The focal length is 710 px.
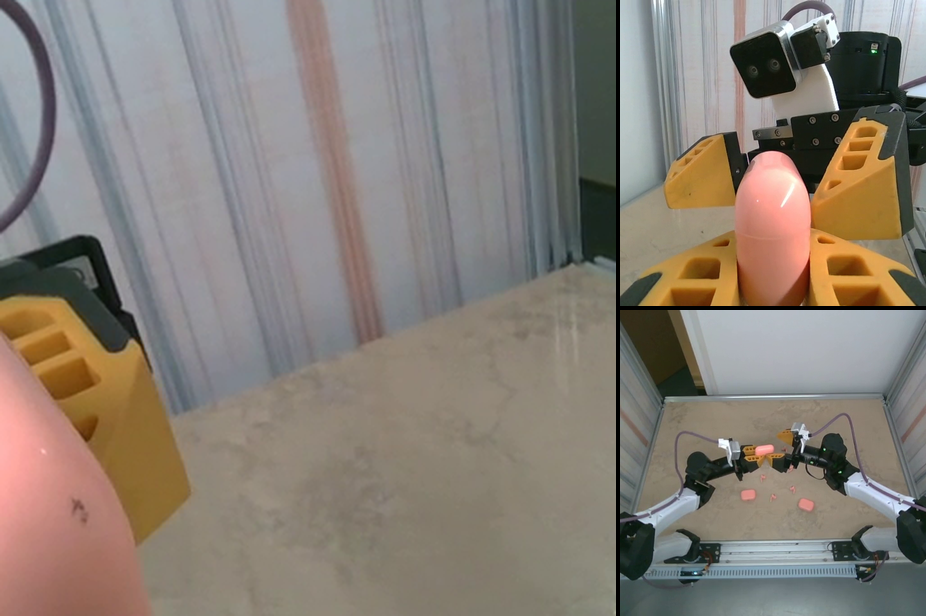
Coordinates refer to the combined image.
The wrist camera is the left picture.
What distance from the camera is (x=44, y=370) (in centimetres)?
12.9

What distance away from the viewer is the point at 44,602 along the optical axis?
79mm

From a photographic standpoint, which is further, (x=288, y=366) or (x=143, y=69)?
(x=288, y=366)

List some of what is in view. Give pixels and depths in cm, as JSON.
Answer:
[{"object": "case", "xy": [15, 530], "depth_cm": 7.9}]

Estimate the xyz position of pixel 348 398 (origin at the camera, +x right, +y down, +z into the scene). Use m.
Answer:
(0.037, 0.085, 0.660)

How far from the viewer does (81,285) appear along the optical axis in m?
0.15

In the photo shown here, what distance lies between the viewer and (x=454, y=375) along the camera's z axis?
2.157ft

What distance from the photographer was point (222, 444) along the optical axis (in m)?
0.64

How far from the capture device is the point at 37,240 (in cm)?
66.1

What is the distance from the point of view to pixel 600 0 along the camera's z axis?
2856mm

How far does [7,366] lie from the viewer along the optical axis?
10.0 centimetres

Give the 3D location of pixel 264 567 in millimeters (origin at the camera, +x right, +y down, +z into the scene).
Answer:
(-31, 182, 490)

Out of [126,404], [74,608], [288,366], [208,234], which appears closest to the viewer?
[74,608]

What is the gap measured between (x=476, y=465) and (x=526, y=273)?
1.283 ft

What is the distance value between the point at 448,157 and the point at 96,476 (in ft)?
2.44

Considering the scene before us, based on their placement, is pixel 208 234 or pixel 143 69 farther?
pixel 208 234

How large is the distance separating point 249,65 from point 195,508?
1.348 feet

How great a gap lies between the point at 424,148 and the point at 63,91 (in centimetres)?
37.3
